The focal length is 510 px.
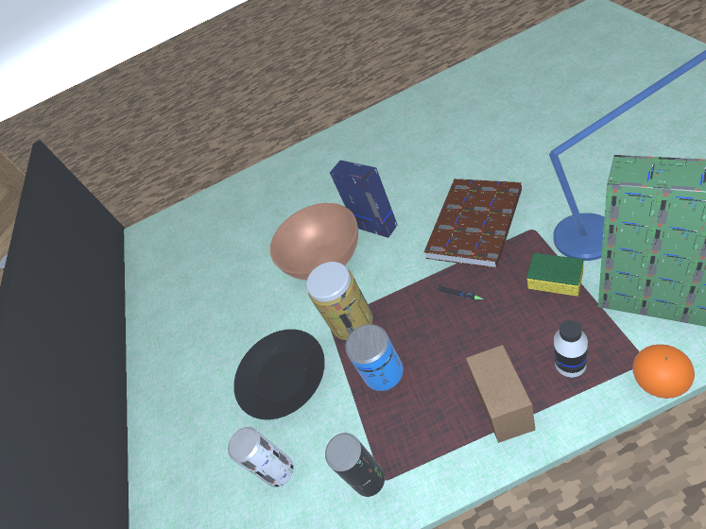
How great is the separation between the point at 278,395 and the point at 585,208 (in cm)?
69.9

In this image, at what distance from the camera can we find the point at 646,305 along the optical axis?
804 millimetres

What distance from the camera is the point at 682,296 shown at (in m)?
0.753

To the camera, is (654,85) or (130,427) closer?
(654,85)

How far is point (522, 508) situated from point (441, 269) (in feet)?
2.697

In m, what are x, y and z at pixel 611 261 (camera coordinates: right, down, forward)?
(0.388, -0.005, 0.759)

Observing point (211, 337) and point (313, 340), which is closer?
point (313, 340)

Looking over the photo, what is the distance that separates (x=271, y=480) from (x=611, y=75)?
1176 millimetres

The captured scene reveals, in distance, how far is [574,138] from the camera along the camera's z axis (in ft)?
2.515

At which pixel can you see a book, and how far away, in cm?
(473, 222), 103.8 cm

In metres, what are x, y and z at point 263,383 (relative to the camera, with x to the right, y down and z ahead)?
(-0.172, 0.229, 0.977)

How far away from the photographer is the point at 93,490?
845mm

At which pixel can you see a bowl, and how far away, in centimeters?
(315, 239), 116.9 centimeters

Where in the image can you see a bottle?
(570, 349)

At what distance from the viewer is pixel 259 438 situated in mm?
764

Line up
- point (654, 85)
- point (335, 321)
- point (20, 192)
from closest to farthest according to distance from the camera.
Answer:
point (654, 85) < point (335, 321) < point (20, 192)

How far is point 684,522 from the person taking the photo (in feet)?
4.172

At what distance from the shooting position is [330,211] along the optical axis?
1.143 meters

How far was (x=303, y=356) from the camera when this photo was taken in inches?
38.83

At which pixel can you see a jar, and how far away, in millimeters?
[338,298], 882 millimeters

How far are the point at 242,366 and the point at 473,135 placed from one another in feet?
2.516
